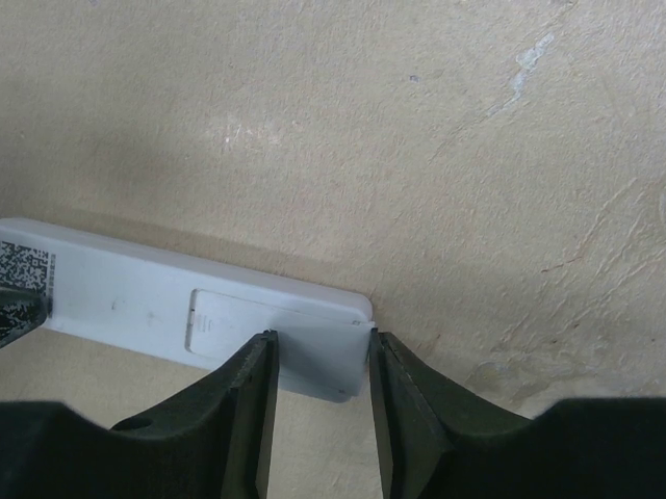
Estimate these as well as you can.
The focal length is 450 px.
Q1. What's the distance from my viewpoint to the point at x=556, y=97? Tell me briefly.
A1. The point at x=556, y=97 sits 14.6 centimeters from the camera.

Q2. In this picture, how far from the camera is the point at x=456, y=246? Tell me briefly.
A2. Looking through the camera, the point at x=456, y=246 is about 15.9 centimeters away.

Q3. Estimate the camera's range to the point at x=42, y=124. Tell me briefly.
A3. The point at x=42, y=124 is at a depth of 17.4 centimeters.

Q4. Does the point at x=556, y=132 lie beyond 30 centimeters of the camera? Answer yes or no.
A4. no

